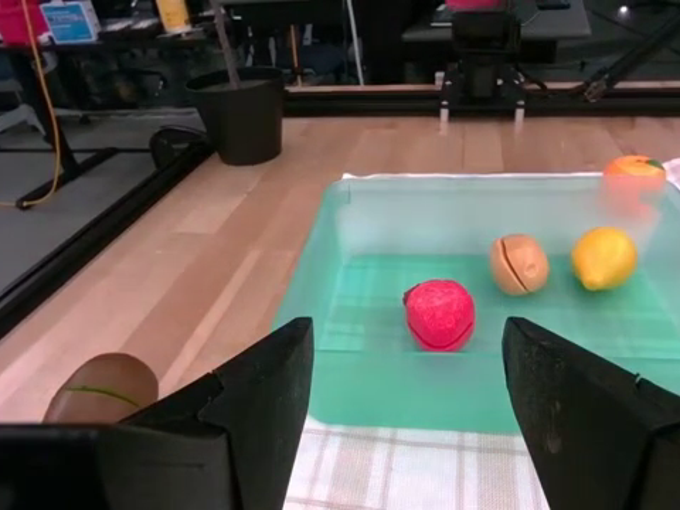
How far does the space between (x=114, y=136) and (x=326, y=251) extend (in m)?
3.338

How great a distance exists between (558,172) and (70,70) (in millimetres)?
3992

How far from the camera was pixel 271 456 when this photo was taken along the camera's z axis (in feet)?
0.256

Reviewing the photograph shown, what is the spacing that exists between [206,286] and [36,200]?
252.7 centimetres

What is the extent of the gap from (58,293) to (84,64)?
12.606 ft

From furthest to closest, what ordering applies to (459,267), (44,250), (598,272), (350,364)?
(44,250), (459,267), (598,272), (350,364)

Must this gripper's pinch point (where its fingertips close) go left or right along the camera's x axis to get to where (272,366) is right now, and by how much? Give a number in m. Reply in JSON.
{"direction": "left", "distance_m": 0.029}

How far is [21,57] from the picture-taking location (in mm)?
2298

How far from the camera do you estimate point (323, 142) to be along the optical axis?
641 mm

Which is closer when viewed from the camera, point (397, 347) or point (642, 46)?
point (397, 347)

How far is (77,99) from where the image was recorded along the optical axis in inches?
142.58

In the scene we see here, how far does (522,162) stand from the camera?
53.2cm

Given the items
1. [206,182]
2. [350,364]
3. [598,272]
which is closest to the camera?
[350,364]

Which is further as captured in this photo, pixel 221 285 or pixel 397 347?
pixel 221 285

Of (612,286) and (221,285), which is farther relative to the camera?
(221,285)

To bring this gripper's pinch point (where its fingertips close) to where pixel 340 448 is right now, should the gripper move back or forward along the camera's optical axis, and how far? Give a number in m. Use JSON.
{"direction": "forward", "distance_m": 0.140}

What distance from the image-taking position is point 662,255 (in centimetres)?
32.2

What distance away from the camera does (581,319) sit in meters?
0.306

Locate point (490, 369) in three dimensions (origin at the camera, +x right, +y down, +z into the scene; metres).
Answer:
(0.070, 0.053, 0.207)

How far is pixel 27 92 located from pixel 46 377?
8.772 ft

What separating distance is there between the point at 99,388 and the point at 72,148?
10.905 feet

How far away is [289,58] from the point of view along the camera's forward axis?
2410 mm

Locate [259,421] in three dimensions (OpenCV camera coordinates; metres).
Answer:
(-0.012, 0.026, 0.072)

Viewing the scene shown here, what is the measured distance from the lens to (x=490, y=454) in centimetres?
23.5

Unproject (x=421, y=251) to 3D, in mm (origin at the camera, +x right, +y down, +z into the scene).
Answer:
(70, -3, 388)

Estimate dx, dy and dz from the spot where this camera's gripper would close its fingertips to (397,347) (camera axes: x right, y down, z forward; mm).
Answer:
(21, 41, 195)

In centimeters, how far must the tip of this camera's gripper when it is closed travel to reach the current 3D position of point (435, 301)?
17.0
